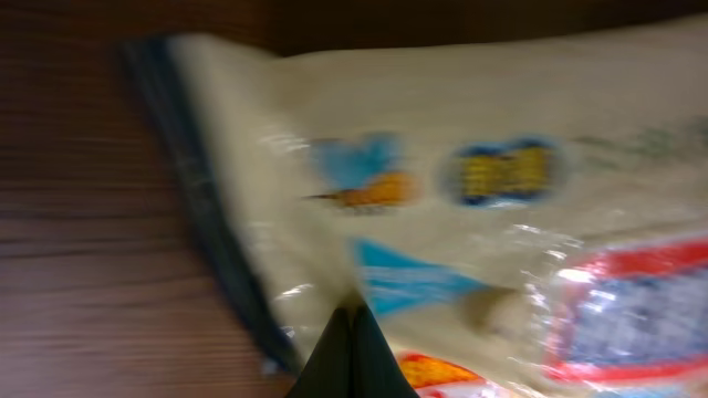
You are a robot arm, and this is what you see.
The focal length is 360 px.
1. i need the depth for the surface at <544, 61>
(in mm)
93 mm
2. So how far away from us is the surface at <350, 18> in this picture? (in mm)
85 mm
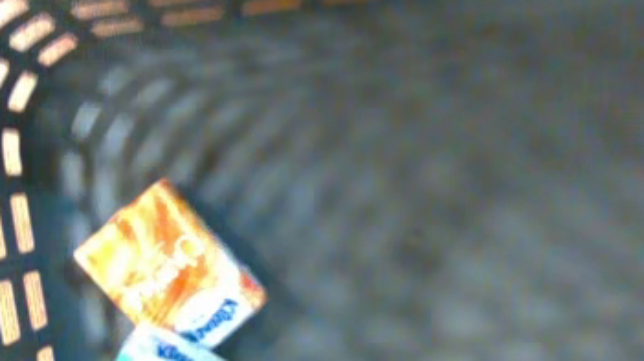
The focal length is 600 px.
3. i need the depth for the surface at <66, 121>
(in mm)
285 mm
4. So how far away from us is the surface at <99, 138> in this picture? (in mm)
289 mm
